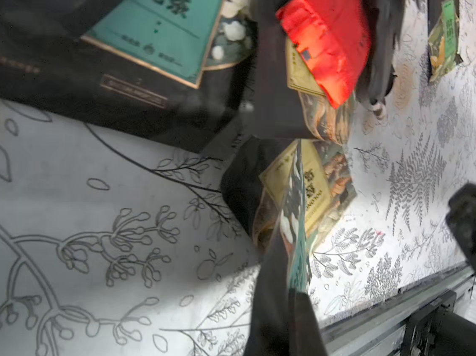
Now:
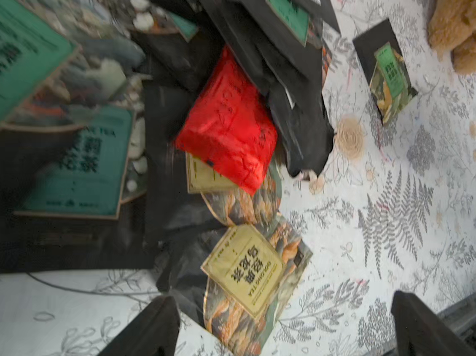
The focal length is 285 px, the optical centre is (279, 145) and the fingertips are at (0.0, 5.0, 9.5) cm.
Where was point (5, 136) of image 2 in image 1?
out of view
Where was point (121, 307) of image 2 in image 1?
[179, 197]
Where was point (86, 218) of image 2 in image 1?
[162, 75]
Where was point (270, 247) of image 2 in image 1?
[324, 176]
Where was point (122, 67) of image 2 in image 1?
out of view
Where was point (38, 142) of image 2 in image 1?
out of view
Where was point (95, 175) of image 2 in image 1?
[183, 22]
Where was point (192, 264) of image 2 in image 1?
[256, 169]
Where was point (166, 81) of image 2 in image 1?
out of view
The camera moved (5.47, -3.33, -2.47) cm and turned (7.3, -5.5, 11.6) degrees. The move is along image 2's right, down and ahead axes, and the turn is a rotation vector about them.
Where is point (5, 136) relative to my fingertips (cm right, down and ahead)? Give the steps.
In image 1: out of view, so can't triangulate
Depth by eye: about 11.0 cm
Right of the camera = (x - centre x) * depth / focal length = (5 - 279) * 11.0 / 285 = -10.6 cm
Down from the camera = (y - centre y) * depth / focal length = (136 - 145) * 11.0 / 285 = -0.3 cm
From the fingertips = (right, down, depth) - fingertips = (-10.6, -0.3, 11.0) - (0.0, 5.0, 9.5) = (-10.6, -5.3, 1.5) cm
If I closed now, would that point be between the fingertips? no
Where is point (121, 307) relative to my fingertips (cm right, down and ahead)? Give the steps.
In image 1: (179, 197)
Lens distortion: small
Without the rotation = (179, 197) rotated by (-7.3, 5.5, -11.6) degrees = (222, 250)
Parallax in x = 222 - 121 = 101 px
Pixels from centre = 222 - 279 = -57 px
Depth = (focal length * move right - pixels from centre * move ahead) / parallax = (285 * 5.47 - (-57) * (-2.47)) / 101 = (1558.95 - 140.79) / 101 = 1418.16 / 101 = 14.0 cm
Right of the camera: about -7.8 cm
Down from the camera: about 7.4 cm
From the fingertips = (right, down, depth) - fingertips = (-7.8, 7.4, 14.0) - (0.0, 5.0, 9.5) = (-7.8, 2.4, 4.5) cm
If I closed now, would that point be between the fingertips? no
